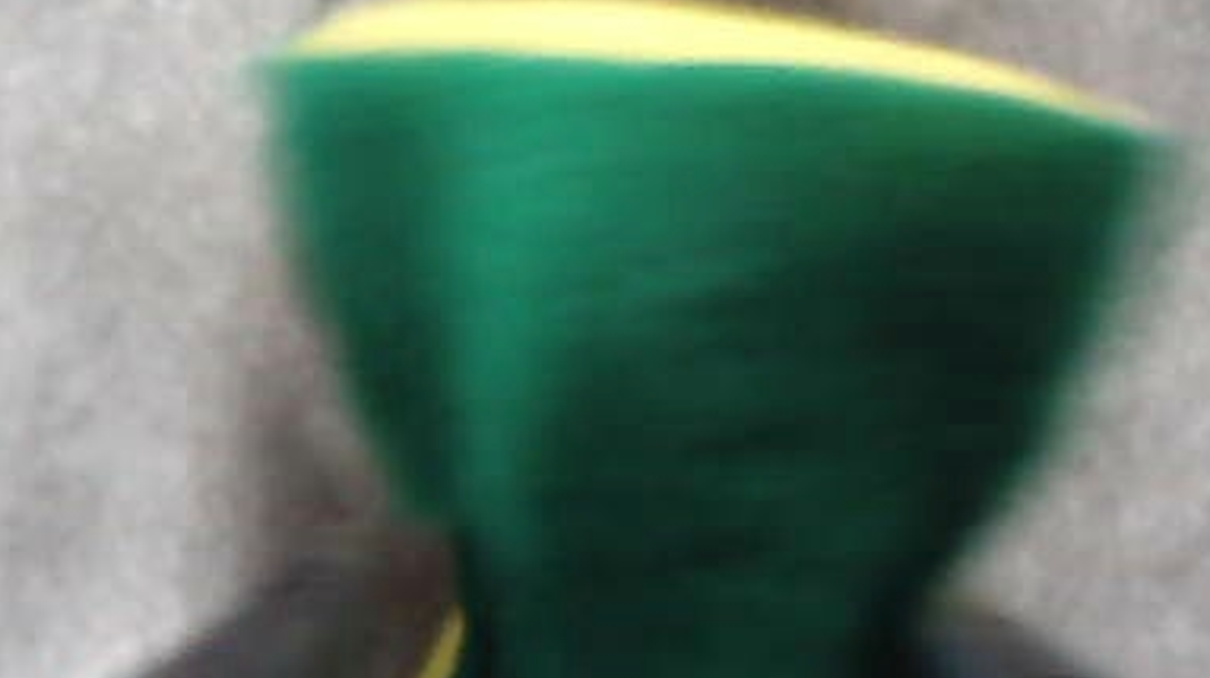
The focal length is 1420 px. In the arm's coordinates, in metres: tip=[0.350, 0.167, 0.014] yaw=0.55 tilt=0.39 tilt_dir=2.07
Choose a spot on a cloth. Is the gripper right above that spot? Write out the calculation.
Cloth: at (704, 492)
Where the gripper would land: (615, 562)
Error right in the image ≈ 0.006 m
Error up in the image ≈ 0.010 m
Image right, in the arm's axes = (cos(yaw), sin(yaw)) = (cos(0.55), sin(0.55)) = (0.853, 0.523)
Image up, in the arm's axes = (-sin(yaw), cos(yaw)) = (-0.523, 0.853)
Move = error right × image right + error up × image up = 0.006 × (0.853, 0.523) + 0.010 × (-0.523, 0.853) = (0.000, 0.012) m
New position = tip + move = (0.350, 0.167) + (0.000, 0.012) = (0.350, 0.179) m
Length of the move = √(0.000² + 0.012²) = 0.012 m
Lined up (within 0.02 m)? 0.012 < 0.02, so yes
